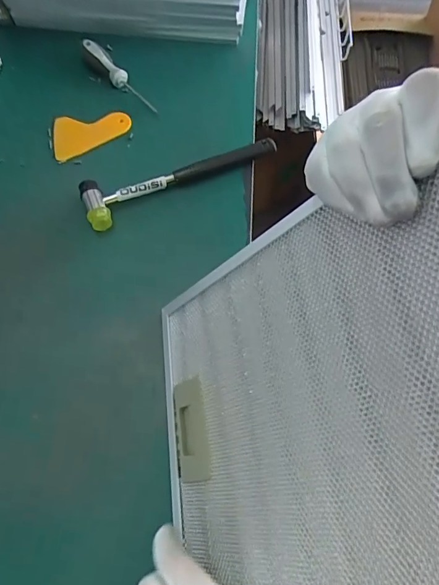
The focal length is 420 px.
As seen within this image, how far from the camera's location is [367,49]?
43.29 inches

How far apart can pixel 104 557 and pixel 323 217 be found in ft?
1.211

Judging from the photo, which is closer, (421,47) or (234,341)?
(234,341)

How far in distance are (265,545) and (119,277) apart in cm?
31.6

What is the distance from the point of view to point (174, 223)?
52.1 centimetres

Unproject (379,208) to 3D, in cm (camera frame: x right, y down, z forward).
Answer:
(8.9, -4.7, 23.1)

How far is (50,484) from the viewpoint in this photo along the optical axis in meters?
0.418

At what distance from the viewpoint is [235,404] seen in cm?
34.1

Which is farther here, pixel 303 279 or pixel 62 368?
pixel 62 368

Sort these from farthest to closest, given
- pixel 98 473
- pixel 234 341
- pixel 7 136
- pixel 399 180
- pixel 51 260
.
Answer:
pixel 7 136 > pixel 51 260 > pixel 98 473 > pixel 234 341 > pixel 399 180

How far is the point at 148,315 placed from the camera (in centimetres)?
47.5

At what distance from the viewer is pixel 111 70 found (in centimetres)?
57.3

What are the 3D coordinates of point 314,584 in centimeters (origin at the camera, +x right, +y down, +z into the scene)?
(5.8, 18.0, 25.8)

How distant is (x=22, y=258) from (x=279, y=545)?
40.1 cm

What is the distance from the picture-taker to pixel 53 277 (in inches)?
18.96

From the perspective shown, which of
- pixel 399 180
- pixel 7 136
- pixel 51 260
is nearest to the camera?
pixel 399 180

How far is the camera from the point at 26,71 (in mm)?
590

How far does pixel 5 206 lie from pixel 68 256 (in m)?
0.113

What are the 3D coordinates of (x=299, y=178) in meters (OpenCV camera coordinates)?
(0.235, -0.335, 1.232)

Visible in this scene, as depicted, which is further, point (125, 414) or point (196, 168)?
point (196, 168)

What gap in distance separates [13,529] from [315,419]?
12.60 inches

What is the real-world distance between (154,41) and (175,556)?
0.659m

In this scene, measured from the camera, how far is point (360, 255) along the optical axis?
25.8 cm
